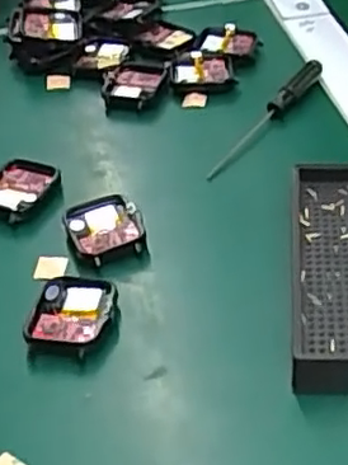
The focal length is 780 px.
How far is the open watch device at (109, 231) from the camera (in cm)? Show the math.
Edges: (67, 243), (143, 219)
Physical size ≈ 4.3 cm
Size in the image = √((143 - 67)² + (243 - 219)²) = 80 px
Distance from the camera = focal length × physical size / size in the image = 780 × 4.3 / 80 = 41.9 cm
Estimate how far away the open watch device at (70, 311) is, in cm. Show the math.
Edges: (31, 311), (114, 311)
Physical size ≈ 4.0 cm
Size in the image = 114 - 31 = 83 px
Distance from the camera = focal length × physical size / size in the image = 780 × 4.0 / 83 = 37.6 cm
